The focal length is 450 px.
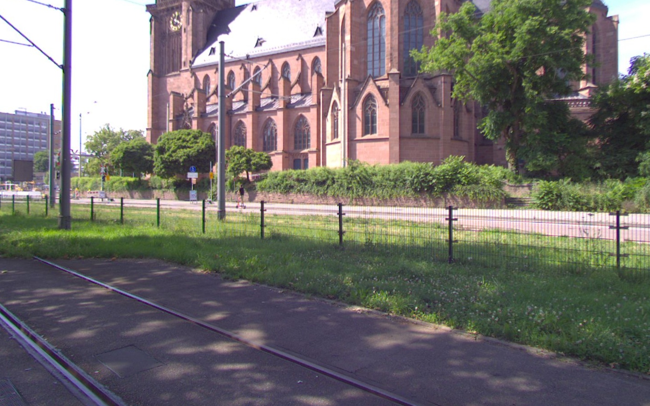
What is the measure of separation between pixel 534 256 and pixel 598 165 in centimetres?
2698

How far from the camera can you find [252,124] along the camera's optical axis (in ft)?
200

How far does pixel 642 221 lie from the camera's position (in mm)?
21818

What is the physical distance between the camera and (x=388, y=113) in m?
41.6

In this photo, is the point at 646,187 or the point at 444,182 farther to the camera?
the point at 444,182

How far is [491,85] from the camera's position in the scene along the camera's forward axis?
106ft

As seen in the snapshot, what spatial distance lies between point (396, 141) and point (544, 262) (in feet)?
110

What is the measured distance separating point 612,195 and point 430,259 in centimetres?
2306

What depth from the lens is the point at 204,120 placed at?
66.0 metres

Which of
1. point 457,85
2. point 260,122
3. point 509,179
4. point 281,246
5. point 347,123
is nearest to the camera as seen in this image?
point 281,246

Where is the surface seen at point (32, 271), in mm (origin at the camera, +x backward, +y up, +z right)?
(-7902, -1180, -5178)

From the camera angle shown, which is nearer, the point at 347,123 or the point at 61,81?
the point at 61,81

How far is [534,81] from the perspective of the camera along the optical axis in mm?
30451

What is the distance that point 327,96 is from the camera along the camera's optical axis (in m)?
47.5

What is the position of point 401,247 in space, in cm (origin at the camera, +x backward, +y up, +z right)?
(-1100, -102, 182)

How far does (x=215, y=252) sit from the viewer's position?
32.5ft

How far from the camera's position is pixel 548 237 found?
14466 mm

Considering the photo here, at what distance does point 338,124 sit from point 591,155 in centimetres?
2189

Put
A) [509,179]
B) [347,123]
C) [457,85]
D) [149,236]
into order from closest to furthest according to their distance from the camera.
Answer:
[149,236], [509,179], [457,85], [347,123]

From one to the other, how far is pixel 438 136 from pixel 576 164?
486 inches

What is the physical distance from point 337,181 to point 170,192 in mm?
24845

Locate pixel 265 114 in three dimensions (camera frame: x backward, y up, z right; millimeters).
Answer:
(-60865, 11764, -8117)

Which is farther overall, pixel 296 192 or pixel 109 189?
pixel 109 189
